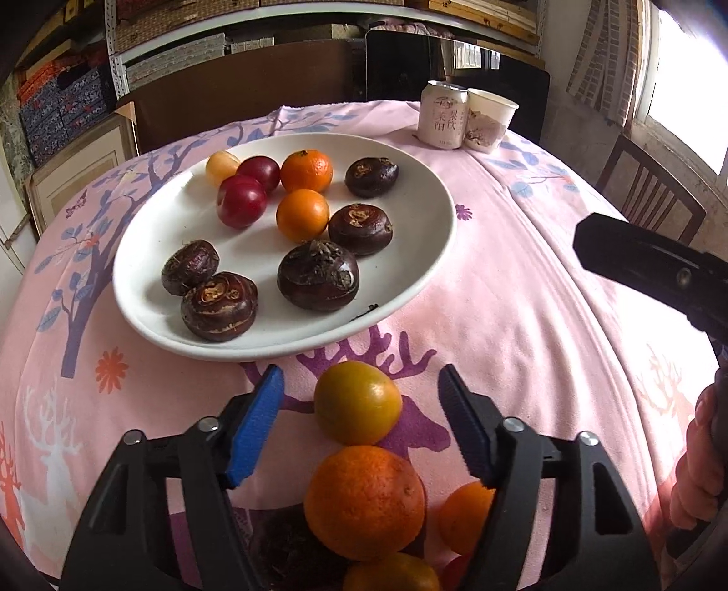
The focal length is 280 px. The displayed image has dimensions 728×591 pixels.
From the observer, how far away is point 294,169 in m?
0.203

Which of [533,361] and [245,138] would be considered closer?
[533,361]

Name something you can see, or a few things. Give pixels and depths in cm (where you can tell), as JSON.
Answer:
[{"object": "paper cup", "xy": [490, 120], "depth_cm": 28.3}, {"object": "drink can", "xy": [444, 117], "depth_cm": 28.5}, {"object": "white plate", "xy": [182, 227], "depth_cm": 20.3}, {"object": "bigger orange", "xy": [365, 500], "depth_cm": 7.3}, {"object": "yellow-green orange", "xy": [359, 403], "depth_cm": 10.1}, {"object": "wooden chair", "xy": [651, 196]}]

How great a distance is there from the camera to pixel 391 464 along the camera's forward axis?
8.6cm

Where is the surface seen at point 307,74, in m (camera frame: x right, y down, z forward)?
(-0.187, -0.807, 0.749)

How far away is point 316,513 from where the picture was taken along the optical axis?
0.076 m

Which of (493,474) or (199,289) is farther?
(199,289)

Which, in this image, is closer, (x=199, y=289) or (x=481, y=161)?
(x=199, y=289)

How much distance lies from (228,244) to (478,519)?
223 mm

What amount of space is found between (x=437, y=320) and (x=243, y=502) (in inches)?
5.76

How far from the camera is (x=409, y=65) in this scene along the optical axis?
2.413 feet

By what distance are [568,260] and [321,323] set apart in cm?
22.2

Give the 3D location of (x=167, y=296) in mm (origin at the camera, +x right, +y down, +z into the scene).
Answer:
(-130, -3, 157)

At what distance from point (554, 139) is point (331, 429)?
1678 millimetres

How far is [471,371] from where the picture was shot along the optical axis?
0.470 feet

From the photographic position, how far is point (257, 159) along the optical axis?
0.204m

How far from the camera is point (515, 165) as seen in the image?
0.303m

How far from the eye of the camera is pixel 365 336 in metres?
0.153
